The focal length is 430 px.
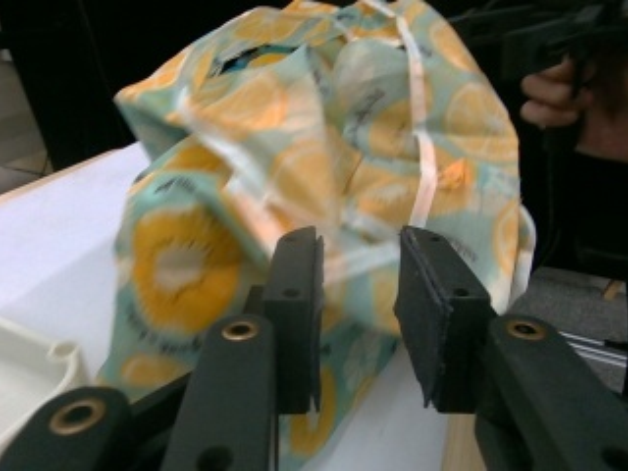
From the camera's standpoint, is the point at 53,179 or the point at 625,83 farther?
the point at 53,179

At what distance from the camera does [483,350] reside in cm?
7.3

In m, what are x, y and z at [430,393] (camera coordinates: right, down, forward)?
(0.022, 0.030, 0.080)

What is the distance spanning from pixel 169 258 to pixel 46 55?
4.454 ft

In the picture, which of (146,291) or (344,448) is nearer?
(146,291)

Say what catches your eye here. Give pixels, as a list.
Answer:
- bag (295, 148)

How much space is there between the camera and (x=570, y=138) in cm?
29.8

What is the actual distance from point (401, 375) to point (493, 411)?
0.243 m

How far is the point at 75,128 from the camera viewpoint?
1.369 metres

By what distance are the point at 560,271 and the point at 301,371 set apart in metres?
1.751

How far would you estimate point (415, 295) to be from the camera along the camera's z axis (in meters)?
0.091

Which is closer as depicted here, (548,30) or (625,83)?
(548,30)

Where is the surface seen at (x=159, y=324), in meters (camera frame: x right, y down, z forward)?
(-0.057, 0.033, 0.157)

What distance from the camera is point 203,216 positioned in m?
0.151

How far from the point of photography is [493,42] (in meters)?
0.284

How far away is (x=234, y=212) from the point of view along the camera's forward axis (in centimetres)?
14.9

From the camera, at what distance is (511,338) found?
6.6cm

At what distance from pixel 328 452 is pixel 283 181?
175 millimetres
